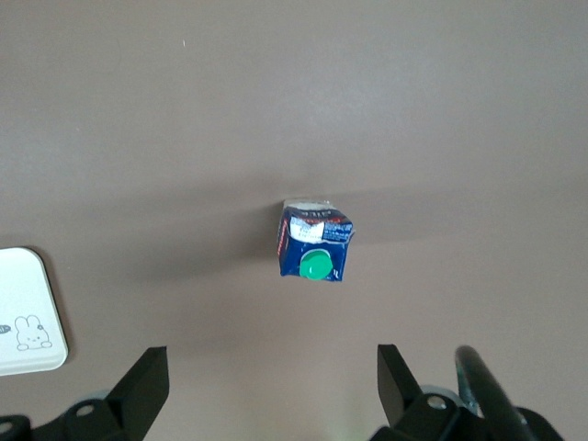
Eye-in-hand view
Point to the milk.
[315, 243]
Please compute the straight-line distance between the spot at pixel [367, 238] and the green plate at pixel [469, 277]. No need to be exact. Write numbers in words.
Not in frame
